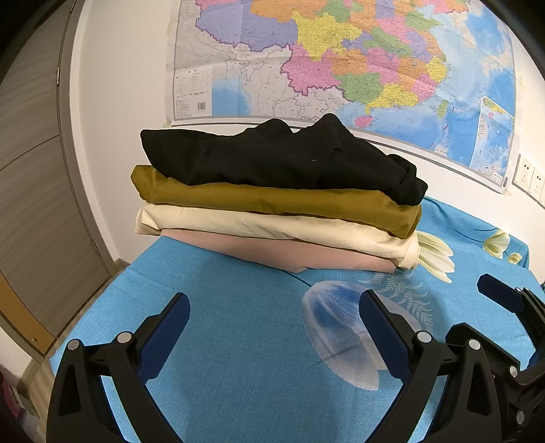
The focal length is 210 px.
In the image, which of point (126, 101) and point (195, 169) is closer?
point (195, 169)

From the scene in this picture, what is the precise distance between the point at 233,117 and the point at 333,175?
34.6cm

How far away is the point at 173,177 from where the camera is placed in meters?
0.29

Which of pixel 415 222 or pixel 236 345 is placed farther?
pixel 415 222

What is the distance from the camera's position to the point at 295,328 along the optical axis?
0.20m

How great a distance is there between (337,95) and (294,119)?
10.8 centimetres

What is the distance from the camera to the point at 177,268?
0.25 metres

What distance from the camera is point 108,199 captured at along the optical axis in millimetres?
842

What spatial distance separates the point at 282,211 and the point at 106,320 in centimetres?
25.0

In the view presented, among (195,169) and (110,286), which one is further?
(195,169)

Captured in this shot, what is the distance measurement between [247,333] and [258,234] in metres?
0.12

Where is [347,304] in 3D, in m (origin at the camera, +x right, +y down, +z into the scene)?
(0.086, 0.083, 0.223)

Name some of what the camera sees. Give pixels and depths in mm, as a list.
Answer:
- pale pink garment (290,253): 253 mm
- cream garment (273,227): 243 mm
- black garment (280,161): 227 mm
- olive-brown garment (273,201): 235 mm

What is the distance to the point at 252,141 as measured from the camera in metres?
0.26

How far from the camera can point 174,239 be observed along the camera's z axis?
299mm

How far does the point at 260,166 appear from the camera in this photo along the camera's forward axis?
0.764 ft

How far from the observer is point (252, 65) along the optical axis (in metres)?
0.35

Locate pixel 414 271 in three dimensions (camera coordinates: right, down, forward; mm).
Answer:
(216, 58, 265)
